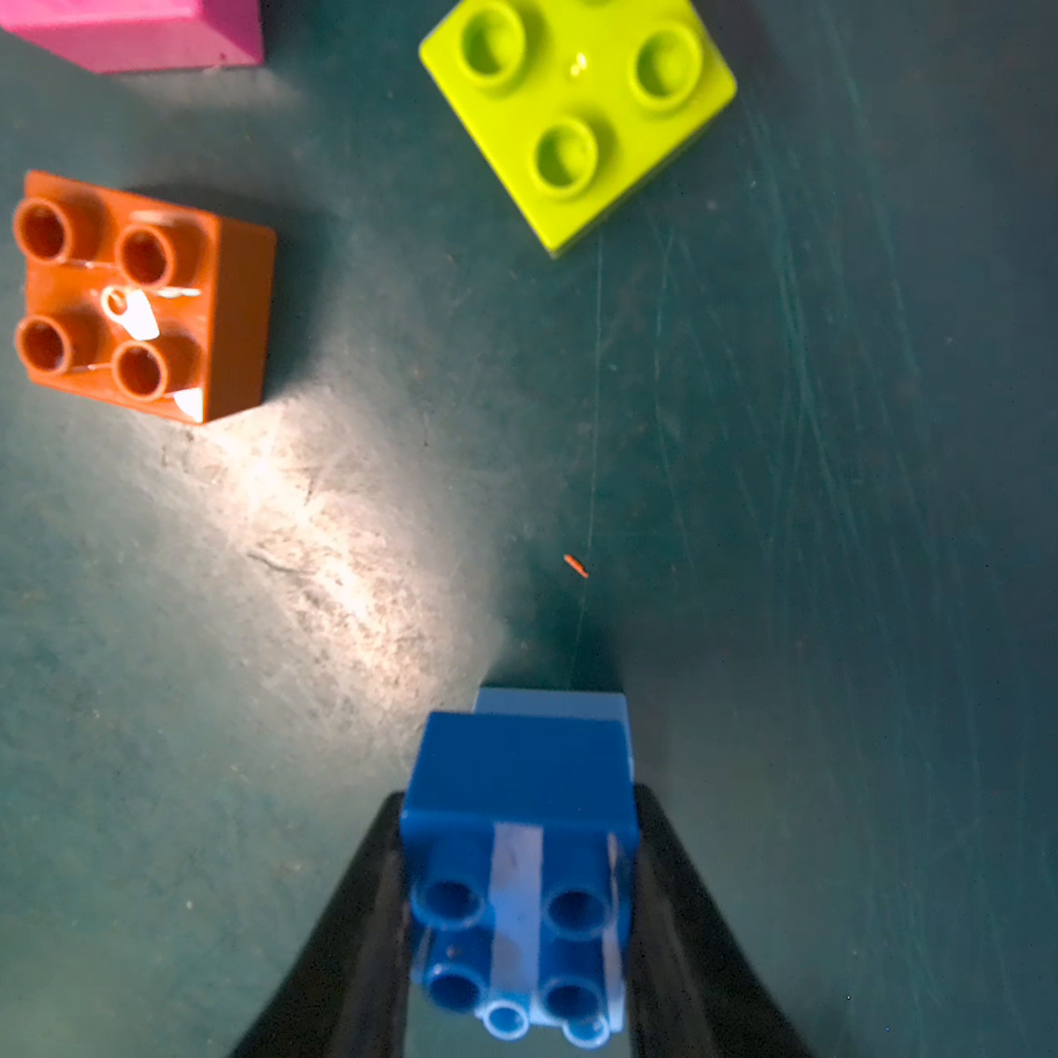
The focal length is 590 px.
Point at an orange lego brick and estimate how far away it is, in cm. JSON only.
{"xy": [144, 328], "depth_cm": 9.7}
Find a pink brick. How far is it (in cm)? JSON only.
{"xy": [161, 41], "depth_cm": 9.2}
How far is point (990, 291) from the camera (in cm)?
9.9
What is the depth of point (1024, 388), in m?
0.103
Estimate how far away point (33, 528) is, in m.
0.128
